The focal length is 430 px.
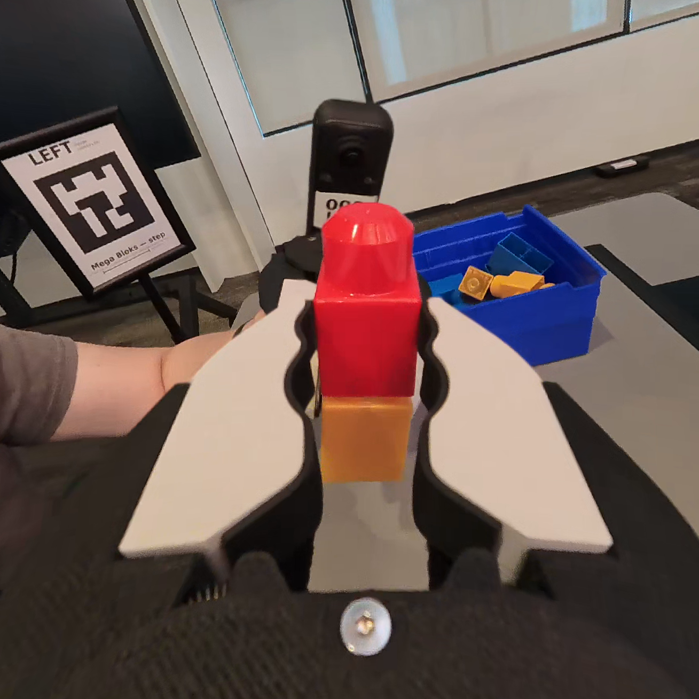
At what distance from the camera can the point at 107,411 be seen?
463mm

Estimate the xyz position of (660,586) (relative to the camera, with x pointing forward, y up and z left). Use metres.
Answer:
(0.058, -0.032, -0.042)

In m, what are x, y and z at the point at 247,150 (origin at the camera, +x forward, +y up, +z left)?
(2.737, 1.284, 0.648)

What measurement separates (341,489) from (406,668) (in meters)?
0.372

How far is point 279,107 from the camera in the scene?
8.680 feet

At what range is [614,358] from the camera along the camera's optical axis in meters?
0.432

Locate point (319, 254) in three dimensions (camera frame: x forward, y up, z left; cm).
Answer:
(26.4, 5.9, 1.8)

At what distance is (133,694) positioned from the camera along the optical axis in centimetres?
4.8

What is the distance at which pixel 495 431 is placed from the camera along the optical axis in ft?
0.266

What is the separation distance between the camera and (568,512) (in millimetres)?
67

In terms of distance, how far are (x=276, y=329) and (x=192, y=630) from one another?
71mm

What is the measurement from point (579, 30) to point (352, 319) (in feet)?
10.504

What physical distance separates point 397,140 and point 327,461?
2.860 m

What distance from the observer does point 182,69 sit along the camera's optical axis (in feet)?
7.550

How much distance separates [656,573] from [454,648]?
0.105ft

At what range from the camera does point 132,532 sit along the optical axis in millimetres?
68

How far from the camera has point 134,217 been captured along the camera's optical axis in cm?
91.8
